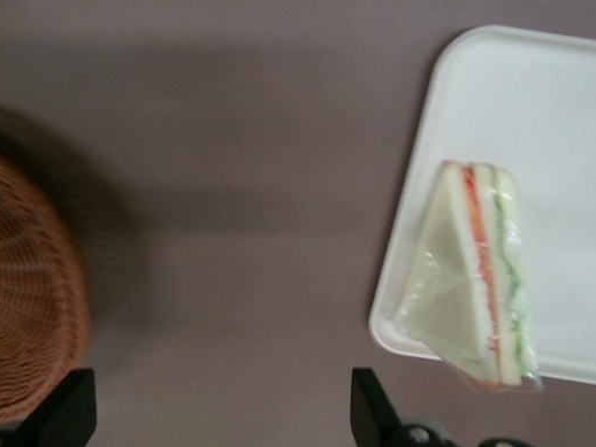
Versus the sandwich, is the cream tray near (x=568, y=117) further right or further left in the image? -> right
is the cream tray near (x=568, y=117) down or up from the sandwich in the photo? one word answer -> up
